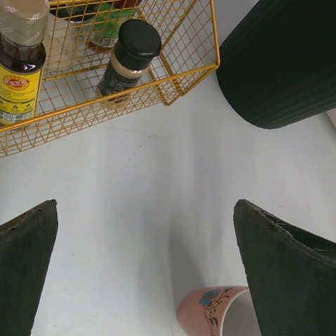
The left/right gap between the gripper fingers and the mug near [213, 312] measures 6.5 centimetres to the right.
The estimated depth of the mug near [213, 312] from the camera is 29.1 centimetres.
